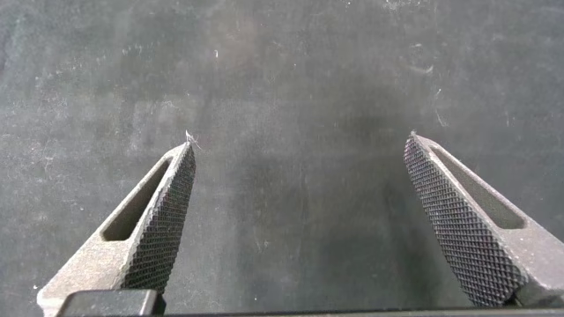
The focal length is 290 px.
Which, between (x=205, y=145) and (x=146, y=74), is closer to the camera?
(x=205, y=145)

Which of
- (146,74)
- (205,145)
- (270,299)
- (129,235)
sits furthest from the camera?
(146,74)

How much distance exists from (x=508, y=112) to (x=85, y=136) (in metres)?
0.32

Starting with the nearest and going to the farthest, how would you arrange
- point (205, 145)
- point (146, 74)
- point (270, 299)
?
1. point (270, 299)
2. point (205, 145)
3. point (146, 74)

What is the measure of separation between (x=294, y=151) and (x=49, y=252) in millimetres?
175

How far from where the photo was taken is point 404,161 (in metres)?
0.20

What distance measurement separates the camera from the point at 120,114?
0.706ft

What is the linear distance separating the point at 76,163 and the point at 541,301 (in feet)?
0.82

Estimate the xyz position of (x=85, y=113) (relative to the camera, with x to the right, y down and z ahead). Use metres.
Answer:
(-0.146, -0.034, 0.216)

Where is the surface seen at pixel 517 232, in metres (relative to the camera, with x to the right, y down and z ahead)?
(0.065, 0.020, 0.076)

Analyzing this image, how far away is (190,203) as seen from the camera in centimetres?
19.3

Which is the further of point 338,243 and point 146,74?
point 146,74

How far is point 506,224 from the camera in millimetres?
83

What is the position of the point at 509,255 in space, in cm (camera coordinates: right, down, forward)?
(5.8, 2.5, 7.1)

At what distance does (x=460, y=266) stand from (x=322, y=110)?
0.14m

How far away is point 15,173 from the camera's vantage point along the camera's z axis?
0.663 ft

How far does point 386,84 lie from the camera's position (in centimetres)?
21.8

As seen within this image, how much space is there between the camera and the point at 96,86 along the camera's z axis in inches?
8.81

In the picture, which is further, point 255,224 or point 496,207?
point 255,224

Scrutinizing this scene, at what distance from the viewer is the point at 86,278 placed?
2.72 inches

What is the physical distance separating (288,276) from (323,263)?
2.4 cm

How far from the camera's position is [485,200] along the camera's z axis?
0.09 meters

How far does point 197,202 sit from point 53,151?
0.12m
